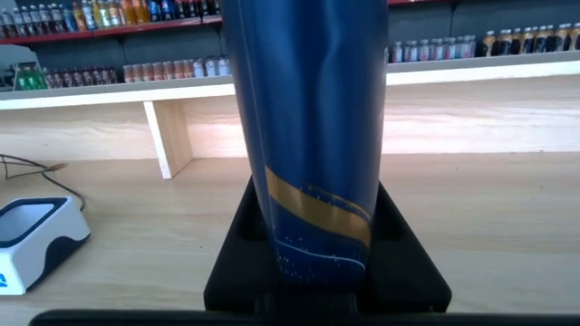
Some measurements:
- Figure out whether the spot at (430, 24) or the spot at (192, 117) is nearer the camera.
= spot at (192, 117)
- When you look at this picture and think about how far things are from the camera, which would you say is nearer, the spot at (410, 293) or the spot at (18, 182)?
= spot at (410, 293)
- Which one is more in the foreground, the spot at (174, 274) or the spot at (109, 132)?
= spot at (174, 274)
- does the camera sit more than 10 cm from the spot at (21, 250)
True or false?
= True
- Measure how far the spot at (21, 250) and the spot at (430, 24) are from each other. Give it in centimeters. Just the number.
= 185.6
